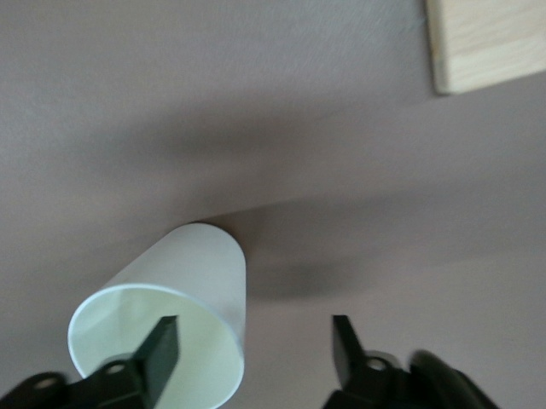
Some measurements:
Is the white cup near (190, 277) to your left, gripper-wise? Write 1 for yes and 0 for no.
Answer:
1
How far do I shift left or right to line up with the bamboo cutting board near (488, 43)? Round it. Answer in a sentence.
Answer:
To be in line with the bamboo cutting board near (488, 43), the fingertips should slide 0.11 m right.
